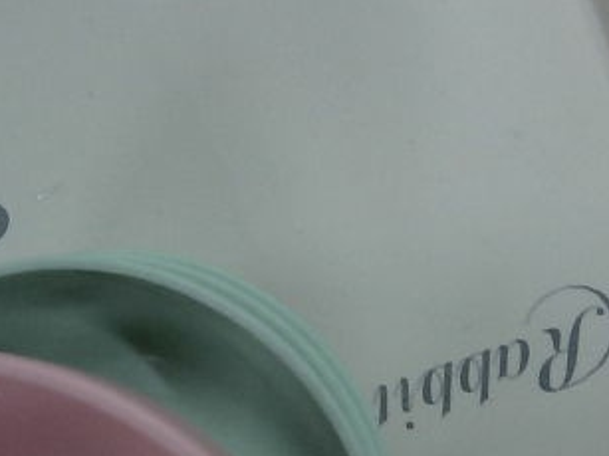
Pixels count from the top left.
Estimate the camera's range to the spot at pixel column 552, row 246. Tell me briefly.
About 26.1 centimetres.
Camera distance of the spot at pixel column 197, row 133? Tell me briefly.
Estimated at 27.3 centimetres.
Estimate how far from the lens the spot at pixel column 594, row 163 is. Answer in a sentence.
Its depth is about 25.9 centimetres.
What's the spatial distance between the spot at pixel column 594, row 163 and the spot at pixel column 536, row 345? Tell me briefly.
Close to 5.4 centimetres.
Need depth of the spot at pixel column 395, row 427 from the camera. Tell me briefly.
Somewhere near 27.0 centimetres.
